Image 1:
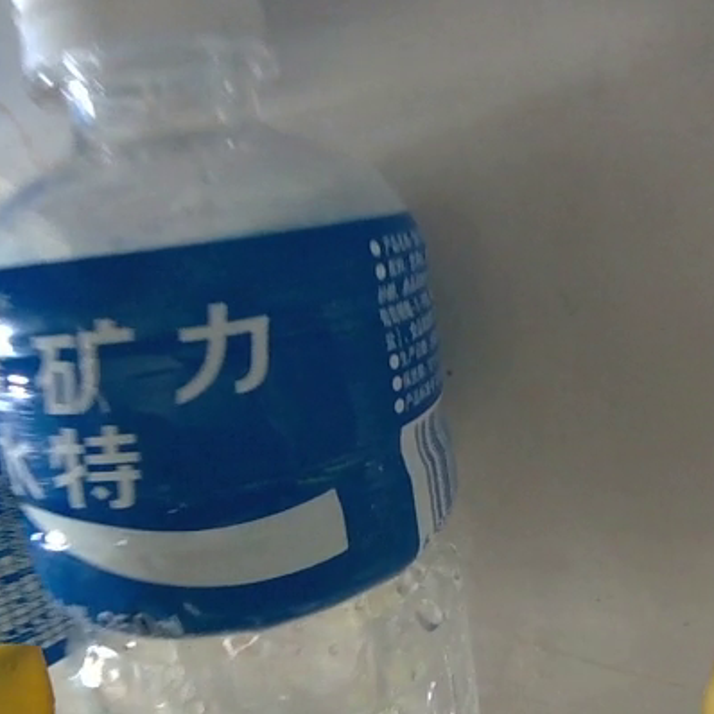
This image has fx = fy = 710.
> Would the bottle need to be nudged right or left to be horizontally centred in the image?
right
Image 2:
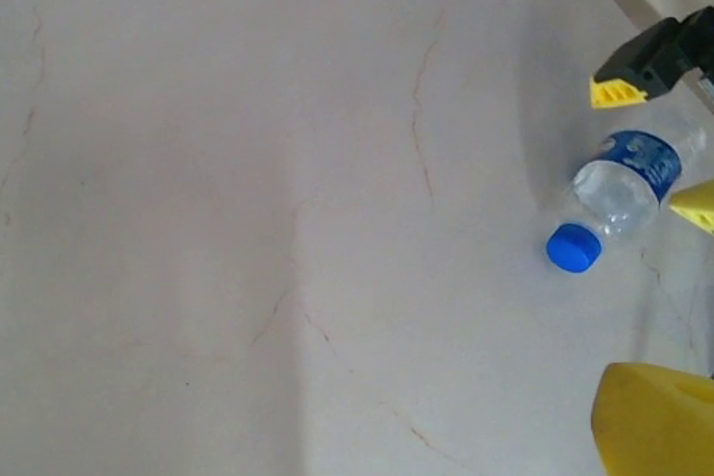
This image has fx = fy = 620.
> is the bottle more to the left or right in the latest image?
right
